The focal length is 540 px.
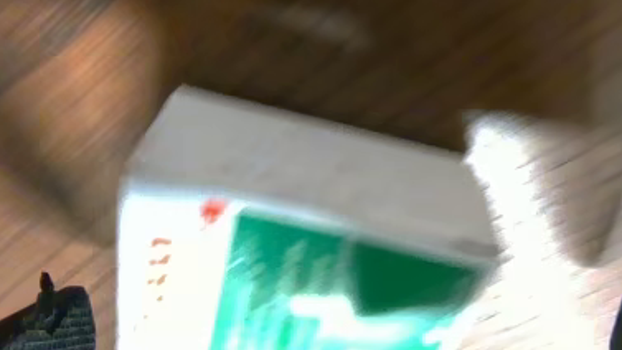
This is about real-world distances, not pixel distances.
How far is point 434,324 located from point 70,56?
0.223 ft

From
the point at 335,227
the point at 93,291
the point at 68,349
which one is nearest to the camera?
the point at 335,227

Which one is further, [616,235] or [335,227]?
[616,235]

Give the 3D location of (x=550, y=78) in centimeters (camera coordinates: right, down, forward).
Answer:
(3.6, -1.4, 7.7)

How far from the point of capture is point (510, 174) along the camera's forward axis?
0.288 feet

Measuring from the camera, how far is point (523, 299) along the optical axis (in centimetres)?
10.5

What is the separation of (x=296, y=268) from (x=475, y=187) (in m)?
0.032

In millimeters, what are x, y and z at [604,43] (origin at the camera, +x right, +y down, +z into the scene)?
(43, -19, 73)

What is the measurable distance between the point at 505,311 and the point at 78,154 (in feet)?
0.281

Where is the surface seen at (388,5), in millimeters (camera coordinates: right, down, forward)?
(11, -24, 73)

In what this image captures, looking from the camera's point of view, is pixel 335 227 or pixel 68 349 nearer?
pixel 335 227

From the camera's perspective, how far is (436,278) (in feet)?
0.241

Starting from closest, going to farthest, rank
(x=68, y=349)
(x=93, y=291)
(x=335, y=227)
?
(x=335, y=227) < (x=68, y=349) < (x=93, y=291)

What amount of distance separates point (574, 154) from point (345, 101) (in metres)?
0.039

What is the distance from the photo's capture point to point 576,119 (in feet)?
0.265

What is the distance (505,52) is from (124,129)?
0.202ft

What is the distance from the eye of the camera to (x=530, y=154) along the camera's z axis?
0.085m

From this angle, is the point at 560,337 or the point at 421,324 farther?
the point at 560,337

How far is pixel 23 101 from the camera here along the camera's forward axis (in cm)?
8.9

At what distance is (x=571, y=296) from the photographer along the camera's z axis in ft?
0.339

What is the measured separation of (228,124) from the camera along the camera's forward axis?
0.080 metres

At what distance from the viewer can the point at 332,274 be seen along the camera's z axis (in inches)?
2.93

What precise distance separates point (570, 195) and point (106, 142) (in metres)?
0.079
